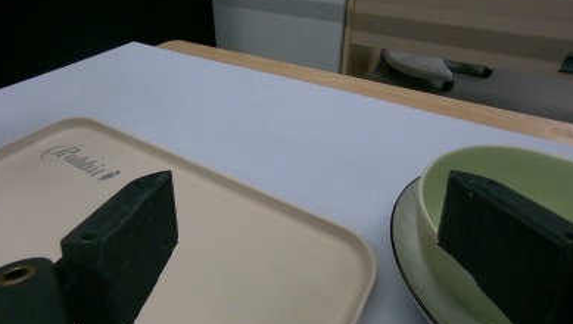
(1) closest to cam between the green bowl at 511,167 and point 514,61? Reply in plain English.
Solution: The nearer to the camera, of the green bowl at 511,167 and point 514,61, is the green bowl at 511,167.
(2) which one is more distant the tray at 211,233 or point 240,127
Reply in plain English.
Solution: When the tray at 211,233 and point 240,127 are compared by camera distance, the farther is point 240,127.
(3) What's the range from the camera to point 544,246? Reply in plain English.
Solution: Point 544,246 lies at roughly 6.5 cm from the camera.
